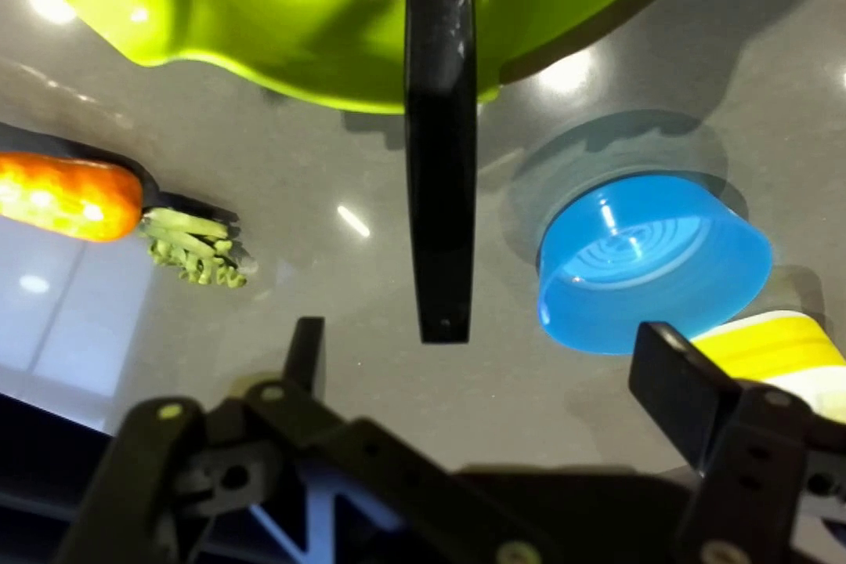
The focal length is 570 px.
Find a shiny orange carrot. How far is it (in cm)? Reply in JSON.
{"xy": [67, 197], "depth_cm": 27.2}
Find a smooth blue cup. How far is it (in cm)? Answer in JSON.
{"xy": [652, 257], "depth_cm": 35.9}
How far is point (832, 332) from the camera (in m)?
0.43
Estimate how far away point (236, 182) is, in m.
0.32
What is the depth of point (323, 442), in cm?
9.3
